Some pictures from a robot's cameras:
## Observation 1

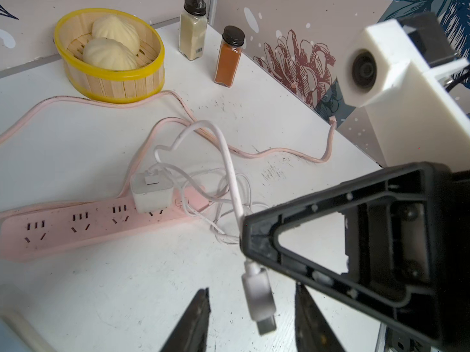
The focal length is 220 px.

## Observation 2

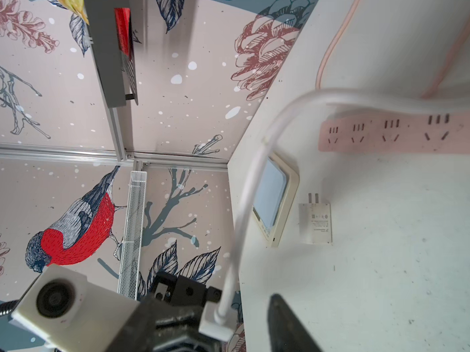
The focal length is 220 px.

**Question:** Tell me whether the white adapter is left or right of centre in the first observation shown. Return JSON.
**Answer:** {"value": "left"}

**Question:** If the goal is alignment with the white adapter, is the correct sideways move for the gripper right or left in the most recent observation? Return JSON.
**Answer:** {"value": "right"}

